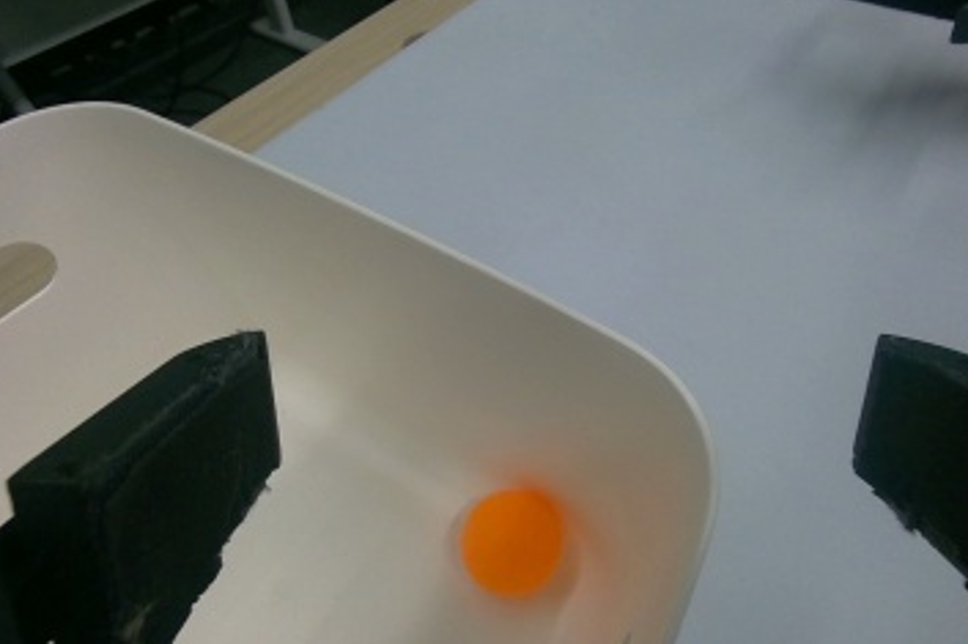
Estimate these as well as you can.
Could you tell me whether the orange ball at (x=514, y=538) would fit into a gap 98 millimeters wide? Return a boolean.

True

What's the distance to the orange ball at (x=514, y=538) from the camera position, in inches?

9.2 inches

